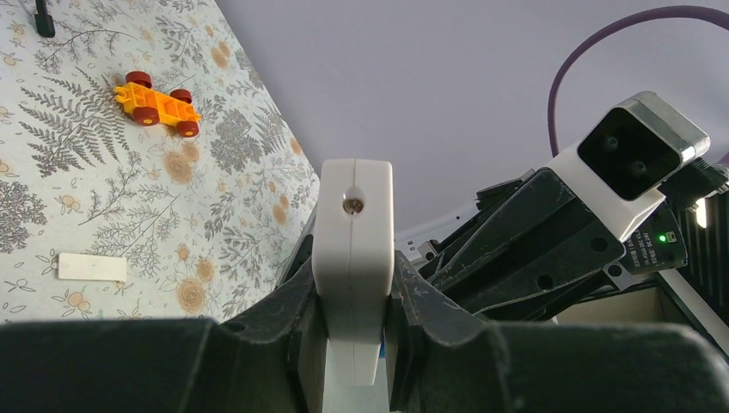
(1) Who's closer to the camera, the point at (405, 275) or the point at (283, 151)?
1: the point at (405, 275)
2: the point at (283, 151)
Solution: 1
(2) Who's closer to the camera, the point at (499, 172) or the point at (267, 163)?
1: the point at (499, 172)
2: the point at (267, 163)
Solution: 2
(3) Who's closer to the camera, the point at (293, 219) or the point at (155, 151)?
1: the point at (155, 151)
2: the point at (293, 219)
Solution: 1
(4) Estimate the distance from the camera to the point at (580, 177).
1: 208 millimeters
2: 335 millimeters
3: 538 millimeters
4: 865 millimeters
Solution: 1
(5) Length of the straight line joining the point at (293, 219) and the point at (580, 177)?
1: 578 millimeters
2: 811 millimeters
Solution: 1
